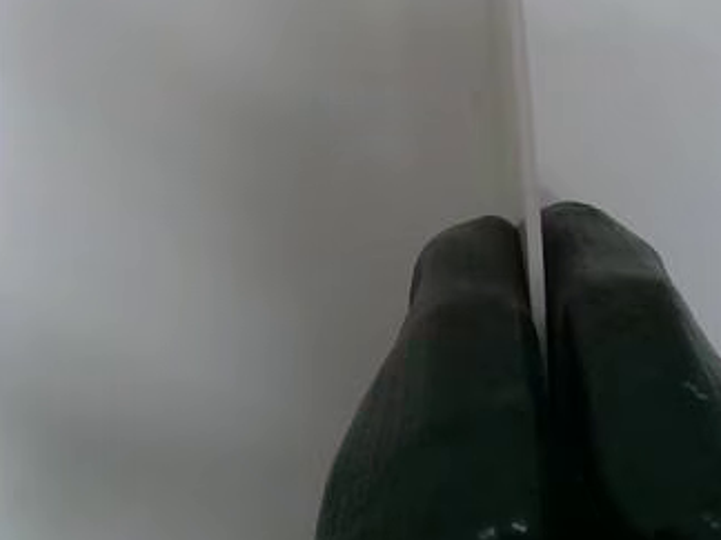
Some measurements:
depth to the point at (x=87, y=107): 135 millimeters
the point at (x=394, y=70) distance from viewpoint: 122 millimeters
camera range to the point at (x=270, y=203): 123 millimeters
the point at (x=639, y=330) z-depth: 65 millimeters
depth reading for the point at (x=601, y=238): 77 millimeters
closer to camera (the point at (x=586, y=301) vs the point at (x=679, y=78)): the point at (x=586, y=301)
